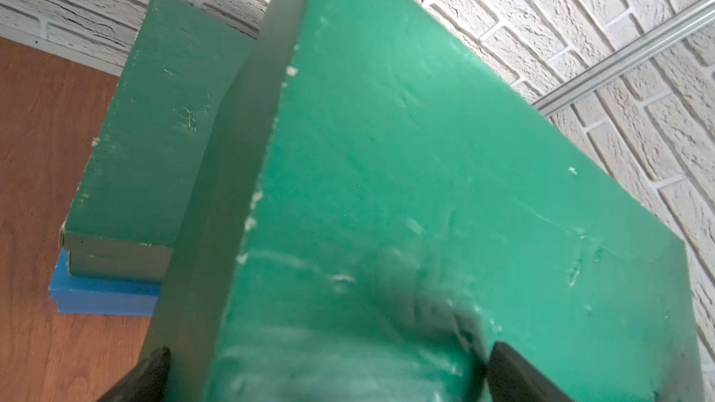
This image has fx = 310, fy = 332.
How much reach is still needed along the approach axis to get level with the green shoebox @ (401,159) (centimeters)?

2.2

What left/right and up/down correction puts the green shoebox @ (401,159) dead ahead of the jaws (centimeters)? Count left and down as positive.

-2.0, -5.0

